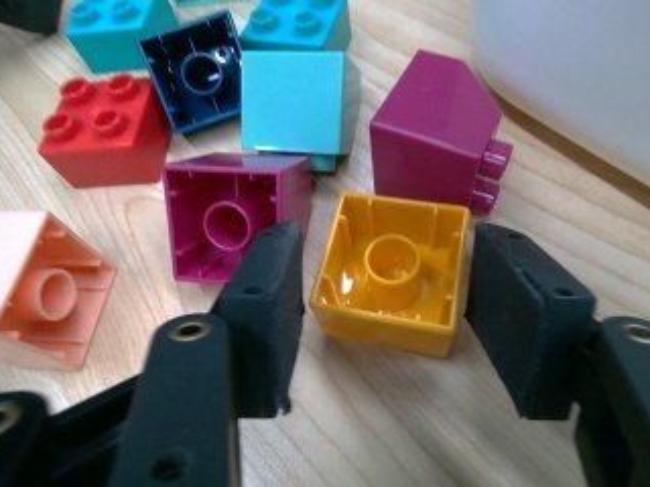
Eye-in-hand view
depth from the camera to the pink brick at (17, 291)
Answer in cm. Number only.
10.6
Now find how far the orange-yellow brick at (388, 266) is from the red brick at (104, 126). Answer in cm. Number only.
9.8
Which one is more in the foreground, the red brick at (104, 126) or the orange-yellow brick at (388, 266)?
orange-yellow brick
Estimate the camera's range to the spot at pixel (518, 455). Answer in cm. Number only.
9.6
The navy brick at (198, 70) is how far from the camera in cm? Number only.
15.4
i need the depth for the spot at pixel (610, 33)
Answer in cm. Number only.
9.5
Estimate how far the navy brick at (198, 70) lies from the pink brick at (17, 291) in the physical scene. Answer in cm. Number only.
9.0
